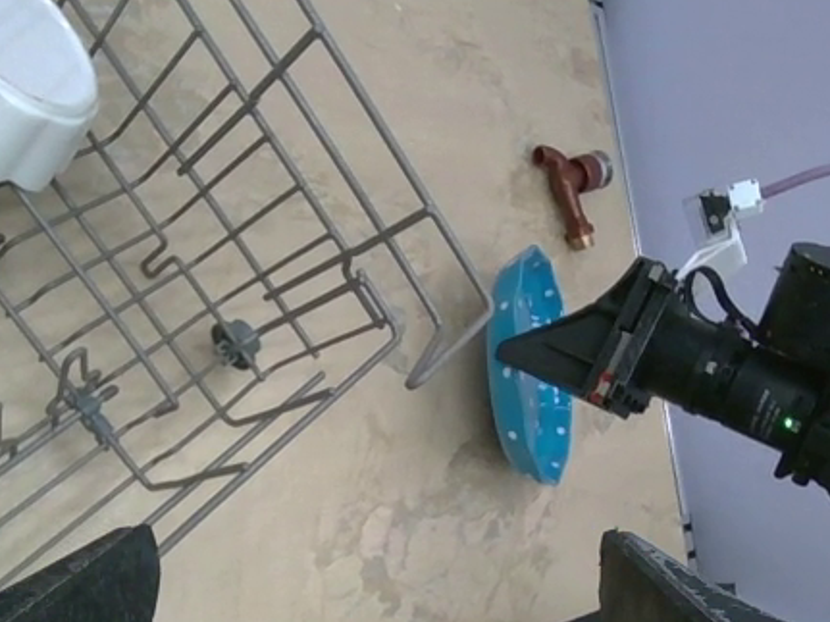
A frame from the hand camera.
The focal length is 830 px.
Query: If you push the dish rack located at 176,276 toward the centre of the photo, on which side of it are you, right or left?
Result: Left.
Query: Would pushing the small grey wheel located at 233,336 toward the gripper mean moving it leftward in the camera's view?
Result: No.
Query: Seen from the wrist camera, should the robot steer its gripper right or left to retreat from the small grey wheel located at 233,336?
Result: Right.
